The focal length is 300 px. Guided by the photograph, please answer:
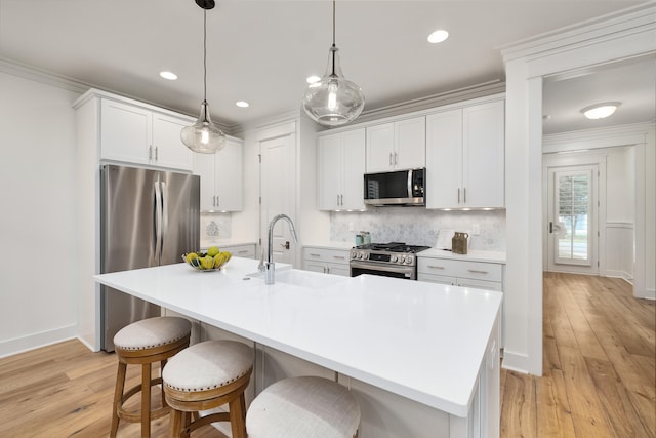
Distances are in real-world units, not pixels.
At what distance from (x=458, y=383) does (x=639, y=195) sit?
18.9 feet

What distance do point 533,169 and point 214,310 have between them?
2.48 metres

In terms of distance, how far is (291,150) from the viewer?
3.86 m

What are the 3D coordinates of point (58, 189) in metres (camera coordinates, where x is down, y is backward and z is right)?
(-0.30, -2.96, -2.69)

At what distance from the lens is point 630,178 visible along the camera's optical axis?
5.24 meters

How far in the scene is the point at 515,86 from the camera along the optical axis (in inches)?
94.9

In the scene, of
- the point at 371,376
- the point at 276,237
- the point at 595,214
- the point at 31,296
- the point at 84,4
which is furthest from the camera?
the point at 595,214

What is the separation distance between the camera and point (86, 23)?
2.11 metres

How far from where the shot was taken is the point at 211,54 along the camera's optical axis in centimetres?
253

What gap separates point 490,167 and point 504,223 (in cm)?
68

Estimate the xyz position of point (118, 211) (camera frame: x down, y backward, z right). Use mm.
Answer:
(-68, -2785, -1974)

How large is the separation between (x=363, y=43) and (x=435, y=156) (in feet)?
4.58

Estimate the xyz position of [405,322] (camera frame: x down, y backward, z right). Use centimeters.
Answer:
(37, -107, 28)

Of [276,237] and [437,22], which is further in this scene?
[276,237]

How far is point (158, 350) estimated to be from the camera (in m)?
1.54

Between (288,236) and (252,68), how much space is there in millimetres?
1998

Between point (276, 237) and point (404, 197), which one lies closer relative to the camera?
point (404, 197)

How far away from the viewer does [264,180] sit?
414 centimetres

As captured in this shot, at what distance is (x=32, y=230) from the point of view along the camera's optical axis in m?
2.80

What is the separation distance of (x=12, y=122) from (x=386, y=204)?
12.2 feet

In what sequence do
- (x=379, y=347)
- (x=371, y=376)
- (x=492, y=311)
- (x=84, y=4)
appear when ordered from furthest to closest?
(x=84, y=4), (x=492, y=311), (x=379, y=347), (x=371, y=376)

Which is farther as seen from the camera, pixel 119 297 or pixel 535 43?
pixel 119 297

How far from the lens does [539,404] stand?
2.00m
